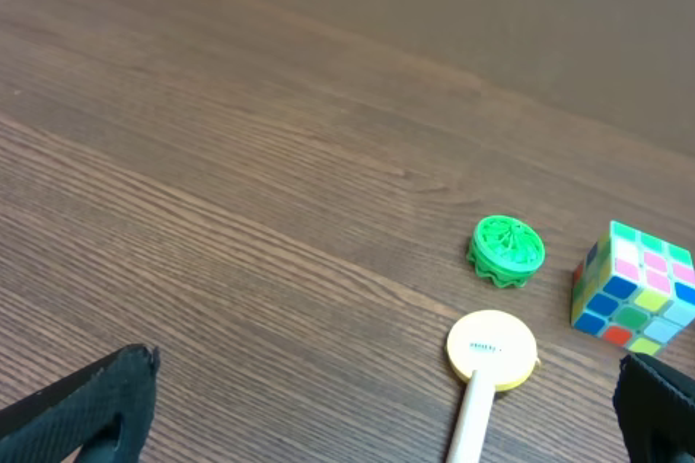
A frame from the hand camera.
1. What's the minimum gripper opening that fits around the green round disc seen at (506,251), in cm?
It measures about 4.8 centimetres.
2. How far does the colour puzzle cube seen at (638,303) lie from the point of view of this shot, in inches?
Estimated at 11.4 inches.
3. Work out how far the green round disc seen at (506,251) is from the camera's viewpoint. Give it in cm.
Roughly 32.9 centimetres from the viewpoint.
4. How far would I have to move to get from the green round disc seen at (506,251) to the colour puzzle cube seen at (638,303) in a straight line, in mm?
They're about 87 millimetres apart.
